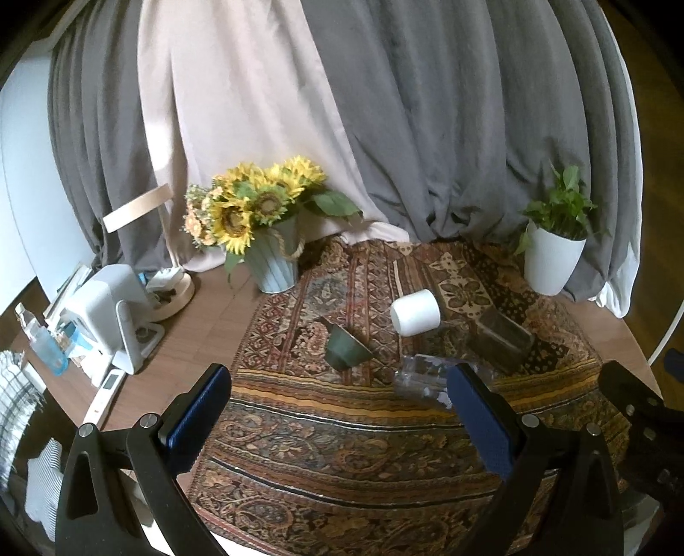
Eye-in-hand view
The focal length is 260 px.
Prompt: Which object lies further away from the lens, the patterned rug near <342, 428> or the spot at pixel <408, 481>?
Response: The patterned rug near <342, 428>, by depth.

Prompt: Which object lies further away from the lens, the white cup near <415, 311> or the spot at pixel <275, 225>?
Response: The spot at pixel <275, 225>, by depth.

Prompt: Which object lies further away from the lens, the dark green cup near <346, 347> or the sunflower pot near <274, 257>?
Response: The sunflower pot, by depth.

